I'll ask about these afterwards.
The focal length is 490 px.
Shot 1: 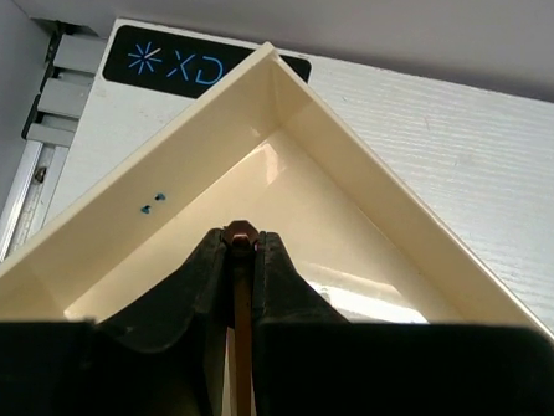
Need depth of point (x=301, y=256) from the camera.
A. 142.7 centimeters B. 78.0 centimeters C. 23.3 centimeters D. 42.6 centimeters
C.
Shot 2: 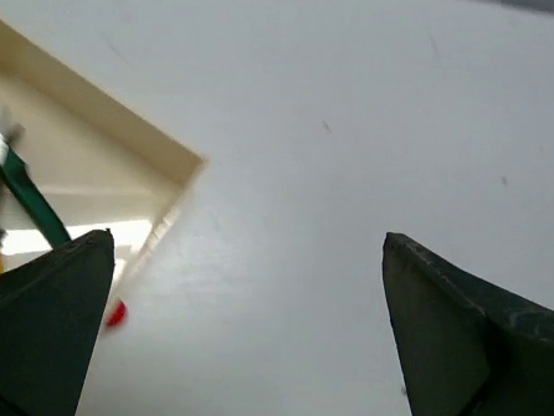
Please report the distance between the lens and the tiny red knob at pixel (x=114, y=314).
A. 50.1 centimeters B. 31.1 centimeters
B.
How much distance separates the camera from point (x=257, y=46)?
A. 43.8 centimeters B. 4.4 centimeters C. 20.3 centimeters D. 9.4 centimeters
A.
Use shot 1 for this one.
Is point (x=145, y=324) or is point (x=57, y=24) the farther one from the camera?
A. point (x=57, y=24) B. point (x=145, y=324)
A.
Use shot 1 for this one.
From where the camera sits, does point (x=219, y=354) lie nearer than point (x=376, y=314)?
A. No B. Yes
B.
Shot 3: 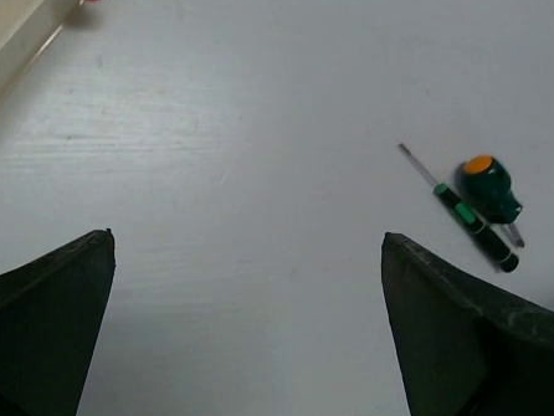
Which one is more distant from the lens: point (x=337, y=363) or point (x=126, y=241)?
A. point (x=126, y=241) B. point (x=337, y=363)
B.
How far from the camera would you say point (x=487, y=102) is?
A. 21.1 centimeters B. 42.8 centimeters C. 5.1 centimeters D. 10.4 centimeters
B.
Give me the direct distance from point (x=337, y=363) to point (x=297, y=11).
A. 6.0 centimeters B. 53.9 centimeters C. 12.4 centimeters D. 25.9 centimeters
D.
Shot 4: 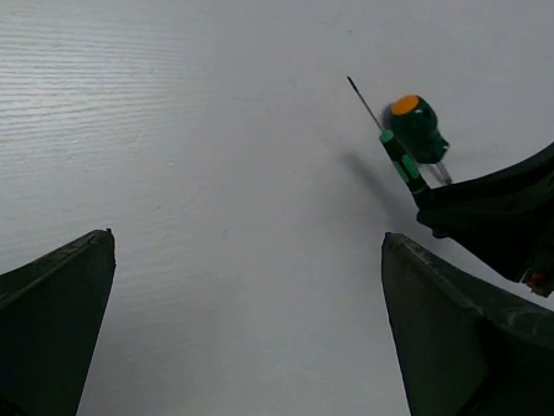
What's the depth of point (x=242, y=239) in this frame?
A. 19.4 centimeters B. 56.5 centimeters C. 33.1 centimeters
C.
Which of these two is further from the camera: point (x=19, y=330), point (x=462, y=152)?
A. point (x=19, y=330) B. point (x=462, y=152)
B.
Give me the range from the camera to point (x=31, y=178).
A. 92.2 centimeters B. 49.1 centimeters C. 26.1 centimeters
C.
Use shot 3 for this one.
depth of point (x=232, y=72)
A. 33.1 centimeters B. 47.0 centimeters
A.
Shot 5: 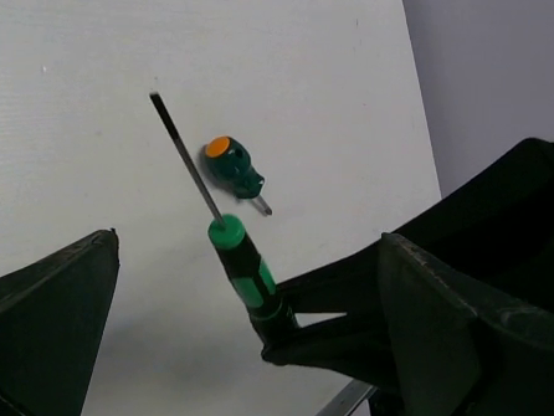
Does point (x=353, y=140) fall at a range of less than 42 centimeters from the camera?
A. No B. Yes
A.
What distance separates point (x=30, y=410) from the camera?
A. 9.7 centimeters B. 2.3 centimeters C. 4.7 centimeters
A.
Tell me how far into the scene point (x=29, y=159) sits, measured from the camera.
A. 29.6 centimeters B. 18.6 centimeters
A.
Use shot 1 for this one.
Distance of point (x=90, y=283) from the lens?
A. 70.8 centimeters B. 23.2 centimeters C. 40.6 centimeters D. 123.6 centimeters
B.
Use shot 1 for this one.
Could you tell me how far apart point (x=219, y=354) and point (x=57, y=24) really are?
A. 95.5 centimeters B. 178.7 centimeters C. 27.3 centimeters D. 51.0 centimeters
C.
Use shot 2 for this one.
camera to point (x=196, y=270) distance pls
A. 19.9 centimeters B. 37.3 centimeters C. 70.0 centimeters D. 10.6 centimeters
B.
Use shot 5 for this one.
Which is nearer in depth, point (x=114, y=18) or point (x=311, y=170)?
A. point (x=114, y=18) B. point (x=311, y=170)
A.
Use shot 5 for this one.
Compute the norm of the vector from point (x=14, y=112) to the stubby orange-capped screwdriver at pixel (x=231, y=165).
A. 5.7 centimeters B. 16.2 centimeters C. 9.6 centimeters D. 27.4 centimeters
B.
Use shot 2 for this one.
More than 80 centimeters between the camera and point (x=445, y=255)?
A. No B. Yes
A.
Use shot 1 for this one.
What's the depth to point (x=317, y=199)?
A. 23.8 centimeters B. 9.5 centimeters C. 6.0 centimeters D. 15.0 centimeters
A.
